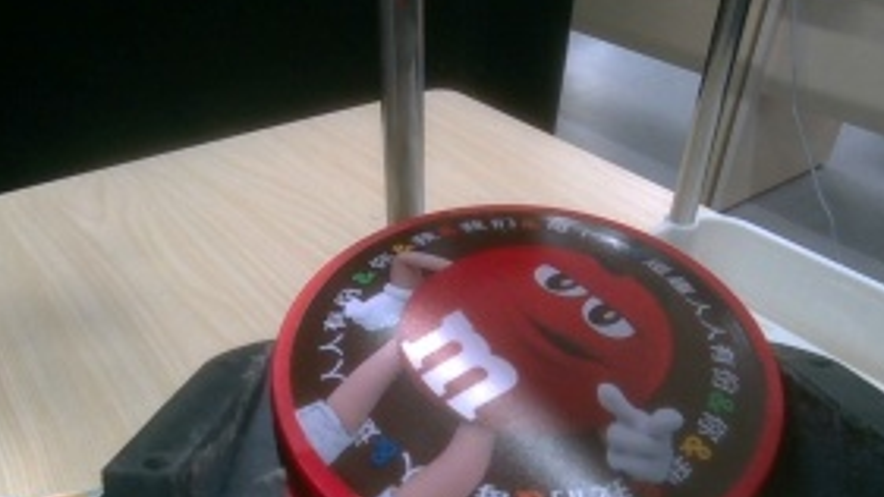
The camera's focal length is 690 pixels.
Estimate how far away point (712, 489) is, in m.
0.074
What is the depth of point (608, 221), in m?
0.112
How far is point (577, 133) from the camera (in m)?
2.176
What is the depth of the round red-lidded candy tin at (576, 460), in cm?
7.7
